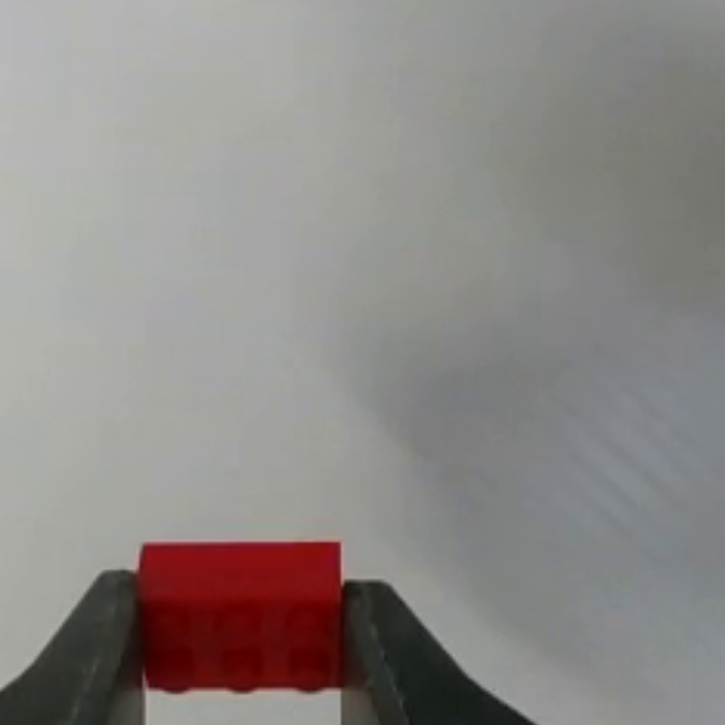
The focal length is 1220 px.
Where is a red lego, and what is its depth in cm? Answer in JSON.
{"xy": [240, 618], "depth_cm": 13.6}
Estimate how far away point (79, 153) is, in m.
0.231
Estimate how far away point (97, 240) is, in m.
0.236
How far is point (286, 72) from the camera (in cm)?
20.3
